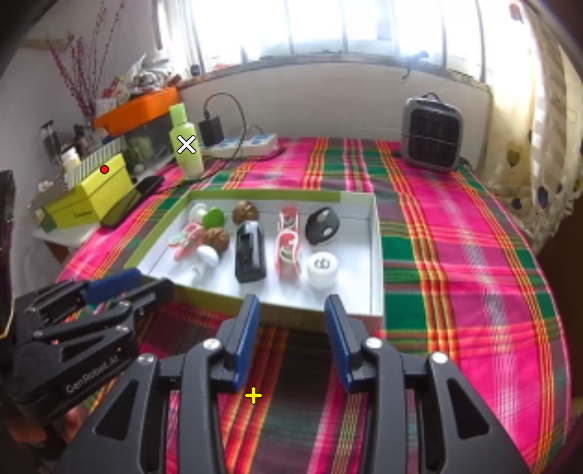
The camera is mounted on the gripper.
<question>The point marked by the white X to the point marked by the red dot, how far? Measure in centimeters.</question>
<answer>~21.9 centimeters.</answer>
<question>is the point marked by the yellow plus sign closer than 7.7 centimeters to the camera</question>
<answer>No.</answer>
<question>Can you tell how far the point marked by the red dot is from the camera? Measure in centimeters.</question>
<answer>~34.8 centimeters.</answer>
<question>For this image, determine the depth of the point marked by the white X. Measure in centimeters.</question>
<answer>~35.7 centimeters.</answer>
